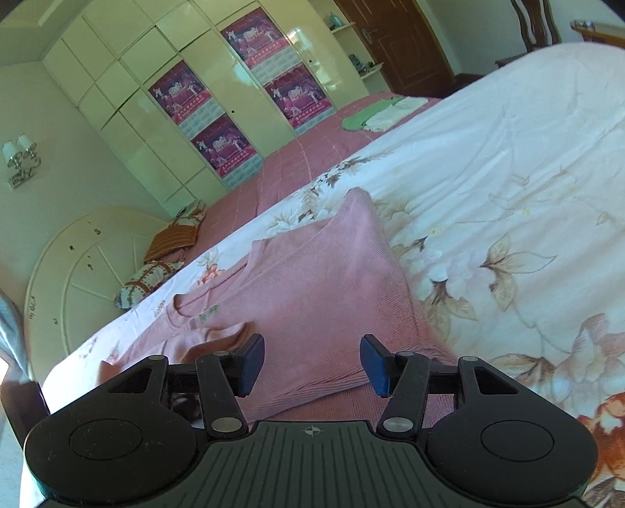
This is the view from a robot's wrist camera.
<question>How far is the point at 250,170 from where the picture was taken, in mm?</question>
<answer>2354 millimetres.</answer>
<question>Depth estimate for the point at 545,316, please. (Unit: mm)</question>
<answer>132 millimetres.</answer>
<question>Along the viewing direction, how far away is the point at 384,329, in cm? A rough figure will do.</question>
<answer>19 centimetres.</answer>
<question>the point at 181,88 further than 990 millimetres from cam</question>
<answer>Yes.</answer>
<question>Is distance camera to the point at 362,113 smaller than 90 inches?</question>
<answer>Yes.</answer>
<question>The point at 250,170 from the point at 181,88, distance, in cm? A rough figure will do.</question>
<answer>96 centimetres.</answer>
